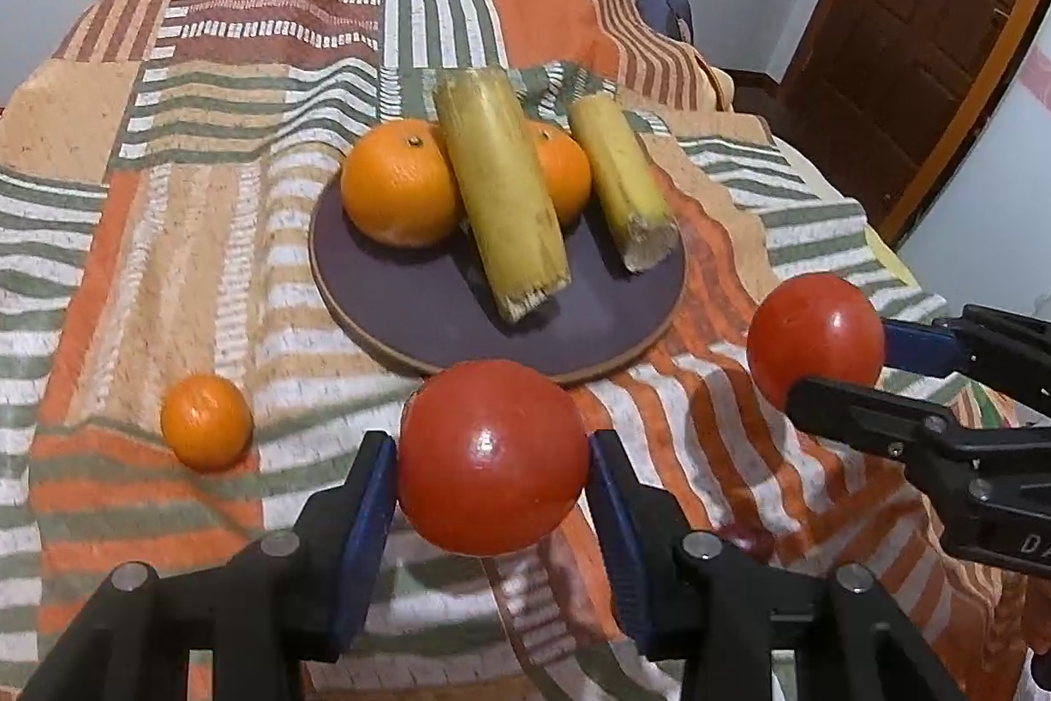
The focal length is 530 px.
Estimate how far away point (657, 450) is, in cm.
20.2
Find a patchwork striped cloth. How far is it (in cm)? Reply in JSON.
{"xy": [118, 242], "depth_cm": 24.2}
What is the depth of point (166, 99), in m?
0.300
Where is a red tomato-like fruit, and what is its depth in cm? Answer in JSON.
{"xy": [494, 440], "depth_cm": 10.1}
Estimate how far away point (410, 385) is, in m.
0.209
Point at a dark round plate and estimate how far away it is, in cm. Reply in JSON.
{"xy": [423, 308], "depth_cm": 23.7}
